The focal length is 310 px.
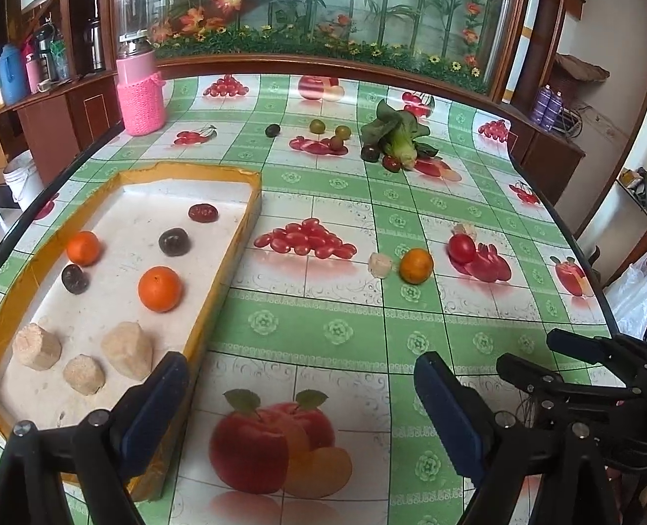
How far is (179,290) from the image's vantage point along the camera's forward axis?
0.21 m

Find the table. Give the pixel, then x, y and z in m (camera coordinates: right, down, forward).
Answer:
(330, 325), at (0.006, 0.048, 0.230)

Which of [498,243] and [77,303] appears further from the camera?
[498,243]

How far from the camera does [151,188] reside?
0.979 ft

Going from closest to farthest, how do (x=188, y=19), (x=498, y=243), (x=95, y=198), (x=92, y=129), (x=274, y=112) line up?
(x=95, y=198)
(x=498, y=243)
(x=274, y=112)
(x=188, y=19)
(x=92, y=129)

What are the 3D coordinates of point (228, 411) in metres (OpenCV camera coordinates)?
(-0.060, 0.096, 0.172)

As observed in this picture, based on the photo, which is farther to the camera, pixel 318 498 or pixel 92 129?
pixel 92 129

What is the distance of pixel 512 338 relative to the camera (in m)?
0.24

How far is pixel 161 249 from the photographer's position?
0.24 metres

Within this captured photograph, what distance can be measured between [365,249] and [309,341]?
0.369 feet

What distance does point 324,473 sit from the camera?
0.507 ft

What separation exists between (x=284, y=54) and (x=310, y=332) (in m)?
1.23

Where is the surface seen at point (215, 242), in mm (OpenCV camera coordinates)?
(-99, -19, 268)

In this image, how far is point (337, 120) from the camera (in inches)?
19.97

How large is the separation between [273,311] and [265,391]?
6.5cm

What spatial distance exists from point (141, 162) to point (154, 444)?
1.318ft

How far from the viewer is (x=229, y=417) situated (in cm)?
17.0

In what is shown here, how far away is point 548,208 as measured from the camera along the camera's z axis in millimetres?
428
